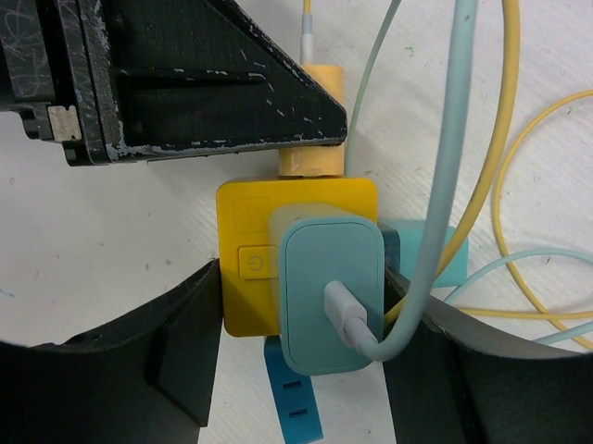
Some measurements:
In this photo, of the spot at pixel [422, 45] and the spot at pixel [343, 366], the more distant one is the spot at pixel [422, 45].
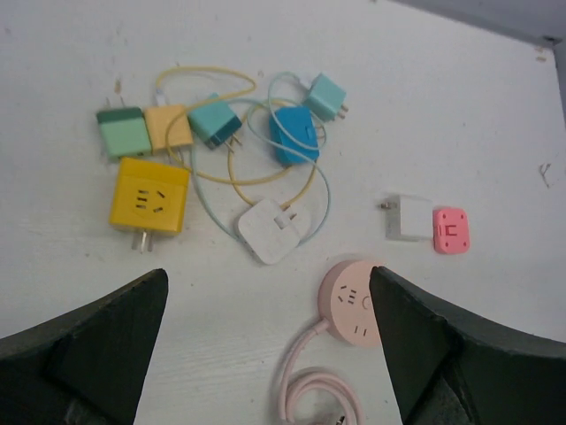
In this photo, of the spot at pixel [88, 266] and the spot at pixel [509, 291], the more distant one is the spot at pixel [509, 291].
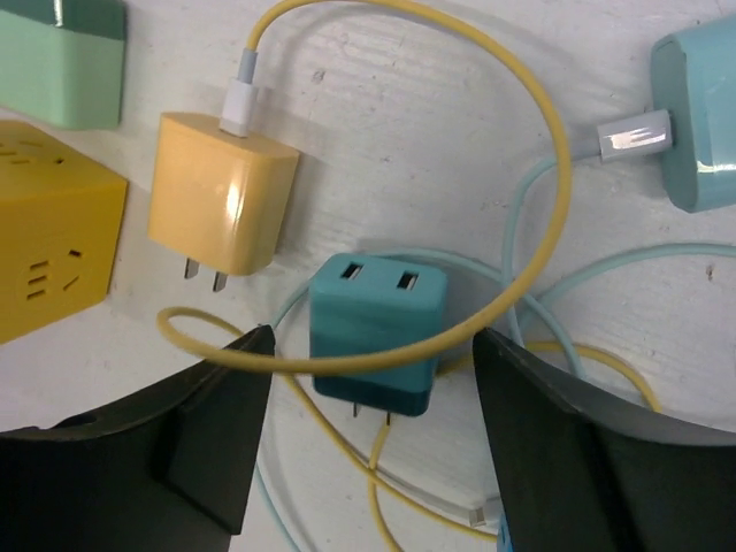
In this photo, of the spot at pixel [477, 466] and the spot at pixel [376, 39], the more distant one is the spot at pixel [477, 466].
